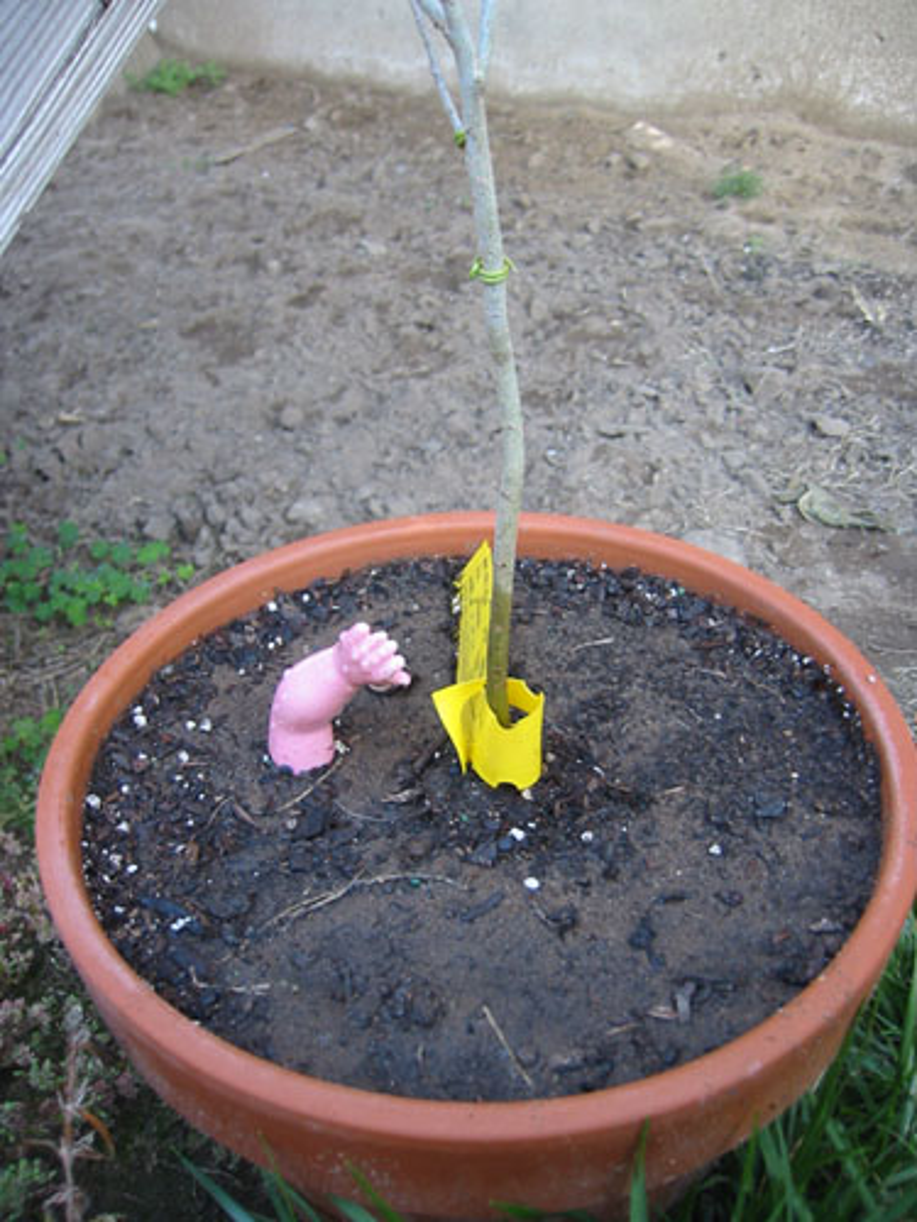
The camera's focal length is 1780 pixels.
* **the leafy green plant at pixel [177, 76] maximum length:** 0.3 feet
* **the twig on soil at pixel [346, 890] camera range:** 2.5 feet
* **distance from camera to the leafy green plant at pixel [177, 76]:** 6.5 feet
